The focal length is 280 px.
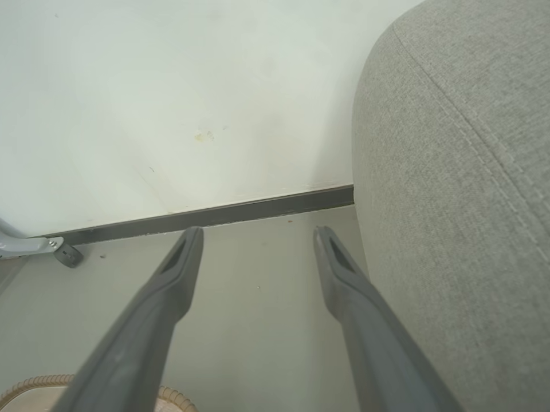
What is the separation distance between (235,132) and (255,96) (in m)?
0.066

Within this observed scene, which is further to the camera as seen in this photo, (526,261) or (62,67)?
(62,67)

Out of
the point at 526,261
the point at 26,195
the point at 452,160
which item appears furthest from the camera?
the point at 26,195

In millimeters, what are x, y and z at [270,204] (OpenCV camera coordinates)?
(-9, -3, 542)

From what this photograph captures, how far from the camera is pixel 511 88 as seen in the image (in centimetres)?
12.3

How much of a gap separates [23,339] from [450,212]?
75.5 centimetres

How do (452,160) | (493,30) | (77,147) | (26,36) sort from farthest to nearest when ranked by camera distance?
(77,147) > (26,36) > (493,30) > (452,160)

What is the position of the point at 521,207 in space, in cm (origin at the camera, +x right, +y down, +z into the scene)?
(8.5, 0.0, 9.6)

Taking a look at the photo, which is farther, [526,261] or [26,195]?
[26,195]

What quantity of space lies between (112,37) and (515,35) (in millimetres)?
413

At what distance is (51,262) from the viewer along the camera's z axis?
663 millimetres

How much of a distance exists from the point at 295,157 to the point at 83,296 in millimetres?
518

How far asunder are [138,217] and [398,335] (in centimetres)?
63.1

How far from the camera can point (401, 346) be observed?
6.2 cm

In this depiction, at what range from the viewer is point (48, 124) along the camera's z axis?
0.456m

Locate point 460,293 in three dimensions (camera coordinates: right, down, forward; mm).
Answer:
(73, 34, 108)

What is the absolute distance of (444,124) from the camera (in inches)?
5.63

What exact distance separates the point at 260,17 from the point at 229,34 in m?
0.043

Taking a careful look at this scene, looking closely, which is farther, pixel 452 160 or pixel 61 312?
pixel 61 312

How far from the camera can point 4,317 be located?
1.887ft

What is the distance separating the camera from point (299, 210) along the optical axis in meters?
0.547

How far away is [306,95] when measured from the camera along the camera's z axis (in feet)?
1.293

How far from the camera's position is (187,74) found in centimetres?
38.7
